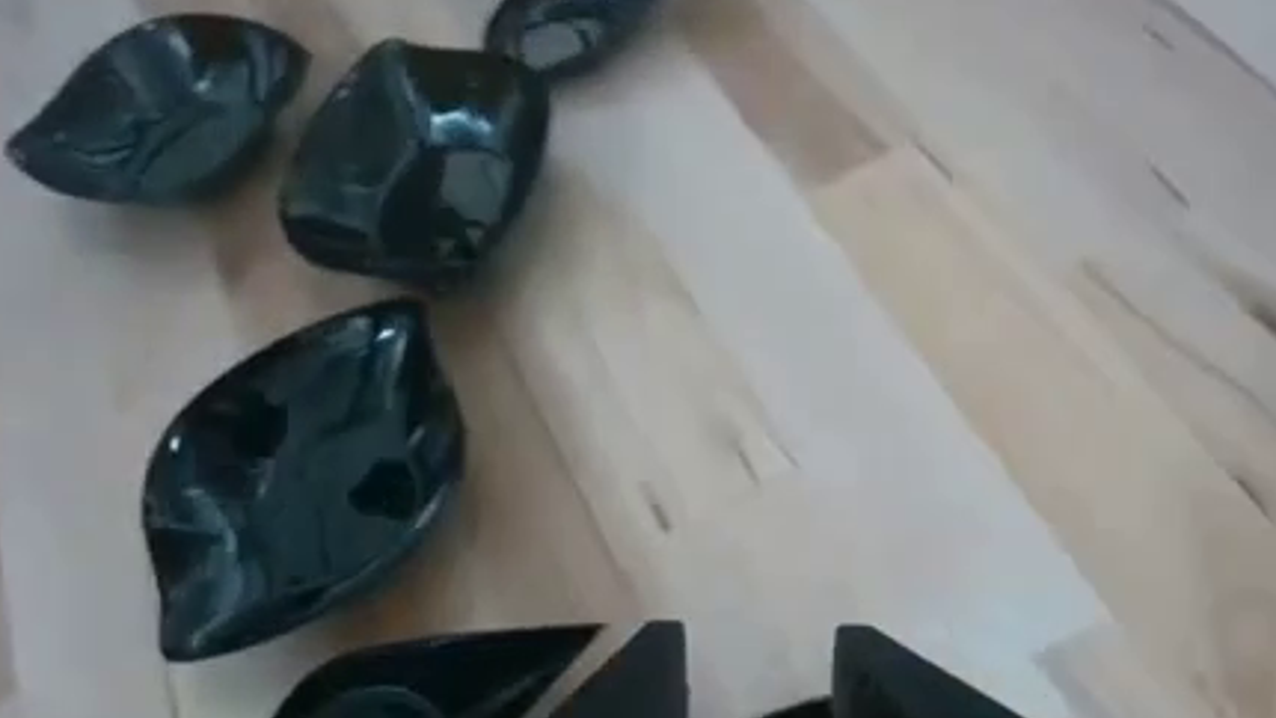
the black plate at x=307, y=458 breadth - 8.6 cm
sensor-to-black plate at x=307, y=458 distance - 25.1 cm
